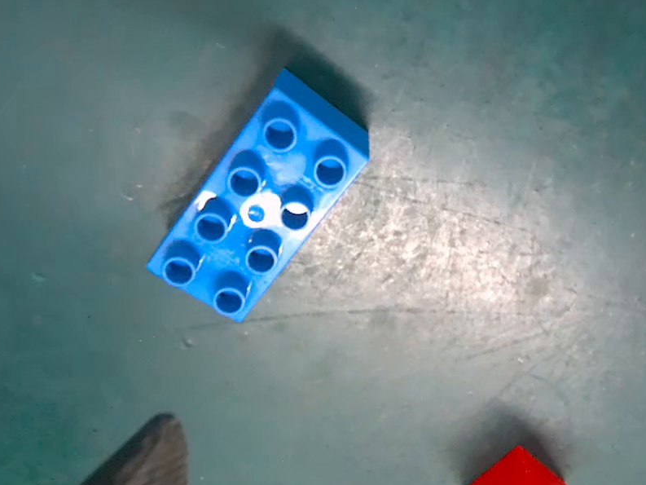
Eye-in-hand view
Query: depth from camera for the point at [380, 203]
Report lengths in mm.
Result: roughly 175 millimeters
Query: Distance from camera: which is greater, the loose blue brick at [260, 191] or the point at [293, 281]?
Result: the point at [293, 281]
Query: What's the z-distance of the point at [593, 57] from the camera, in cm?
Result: roughly 14.6 centimeters
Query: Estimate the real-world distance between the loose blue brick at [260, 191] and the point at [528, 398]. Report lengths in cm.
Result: roughly 13.0 centimeters
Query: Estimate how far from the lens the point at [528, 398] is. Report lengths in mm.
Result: roughly 208 millimeters
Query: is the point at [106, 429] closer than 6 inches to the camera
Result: nope
